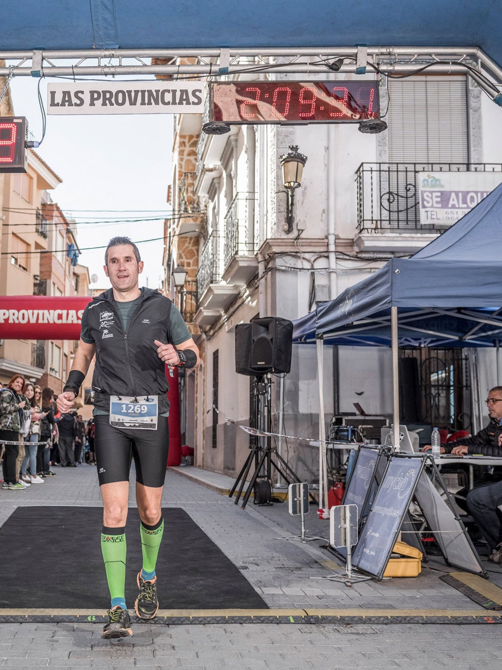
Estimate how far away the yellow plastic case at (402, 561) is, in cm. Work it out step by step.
Edge pixels: (384, 568), (421, 568)
True size ≈ 26.7 cm
Size in pixels = 421 - 384 = 37 px
Focal length ≈ 840 px
Depth = focal length * true size / size in pixels = 840 * 26.7 / 37 = 606.2 cm
